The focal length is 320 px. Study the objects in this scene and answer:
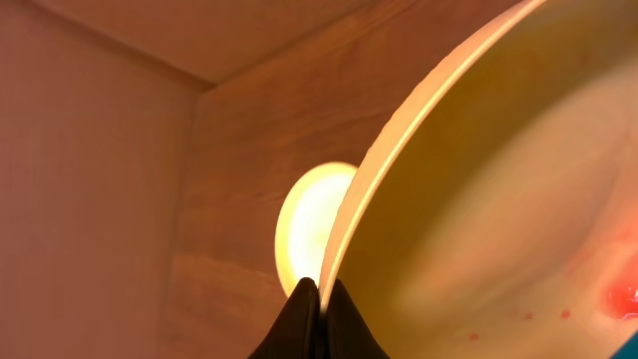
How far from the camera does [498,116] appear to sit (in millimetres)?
96

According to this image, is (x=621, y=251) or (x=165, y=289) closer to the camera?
(x=621, y=251)

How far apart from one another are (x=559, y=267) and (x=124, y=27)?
723 mm

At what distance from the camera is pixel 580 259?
141 mm

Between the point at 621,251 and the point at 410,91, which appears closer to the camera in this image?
the point at 621,251

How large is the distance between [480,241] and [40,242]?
72.3 centimetres

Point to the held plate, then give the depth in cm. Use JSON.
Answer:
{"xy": [479, 200], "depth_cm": 11.0}

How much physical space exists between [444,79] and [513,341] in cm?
13.3

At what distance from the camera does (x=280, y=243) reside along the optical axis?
1.439 feet

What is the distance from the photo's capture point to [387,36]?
40.8 centimetres

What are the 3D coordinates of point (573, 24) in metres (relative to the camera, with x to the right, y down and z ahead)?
(0.070, -0.043, 0.088)

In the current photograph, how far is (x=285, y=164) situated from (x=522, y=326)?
15.72 inches

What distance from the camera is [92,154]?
0.630 metres

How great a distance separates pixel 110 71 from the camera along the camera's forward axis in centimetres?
65.7

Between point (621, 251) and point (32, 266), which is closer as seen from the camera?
point (621, 251)

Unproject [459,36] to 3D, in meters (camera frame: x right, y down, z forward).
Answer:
(0.145, -0.151, 0.337)

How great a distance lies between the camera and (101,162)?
0.640 metres

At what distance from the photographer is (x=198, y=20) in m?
0.536
